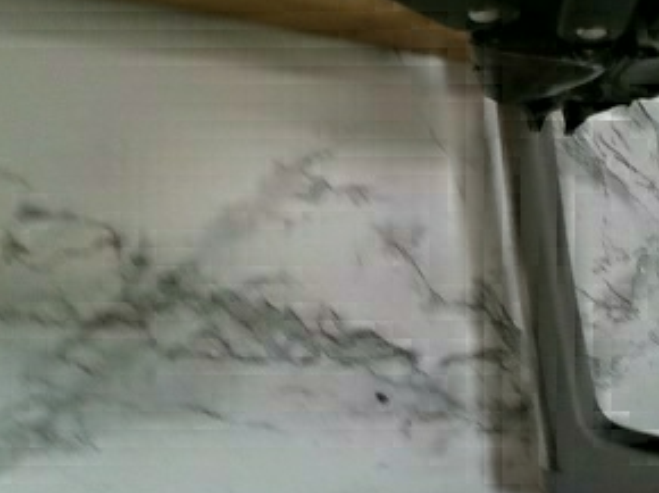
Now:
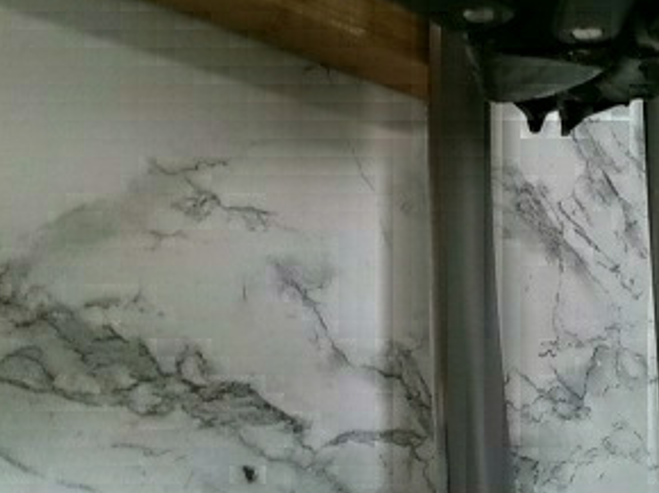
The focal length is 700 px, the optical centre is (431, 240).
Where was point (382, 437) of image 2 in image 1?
[476, 356]
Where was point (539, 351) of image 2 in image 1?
[593, 267]
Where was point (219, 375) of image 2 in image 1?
[349, 326]
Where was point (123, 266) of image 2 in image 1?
[266, 252]
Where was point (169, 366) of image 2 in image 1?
[312, 325]
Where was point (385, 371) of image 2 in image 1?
[472, 304]
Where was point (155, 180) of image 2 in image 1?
[279, 176]
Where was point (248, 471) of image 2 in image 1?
[381, 396]
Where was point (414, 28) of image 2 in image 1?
hidden
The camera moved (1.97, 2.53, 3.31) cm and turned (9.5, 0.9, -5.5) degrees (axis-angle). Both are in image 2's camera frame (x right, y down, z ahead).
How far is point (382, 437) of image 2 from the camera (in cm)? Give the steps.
Same point in image 1: (476, 356)
Lens distortion: small
Corrected for the turn = (476, 356) rotated by (-9.5, -0.9, 5.5) degrees = (449, 483)
Disparity in x = 449 - 382 = 67 px
Pixels from centre = 449 - 431 = 18 px
Depth = (focal length * move right - pixels from centre * move ahead) / disparity = (700 * 1.97 - 18 * 3.31) / 67 = (1379 - 59.58) / 67 = 1319.42 / 67 = 19.7 cm
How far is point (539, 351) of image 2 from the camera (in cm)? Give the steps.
Same point in image 1: (593, 267)
Lens distortion: small
Corrected for the turn = (593, 267) rotated by (-9.5, -0.9, 5.5) degrees = (576, 400)
Disparity in y = 400 - 351 = 49 px
Pixels from centre = 400 - 240 = 160 px
Depth = (focal length * move down - pixels from centre * move ahead) / disparity = (700 * 2.53 - 160 * 3.31) / 49 = (1771 - 529.6) / 49 = 1241.4 / 49 = 25.3 cm
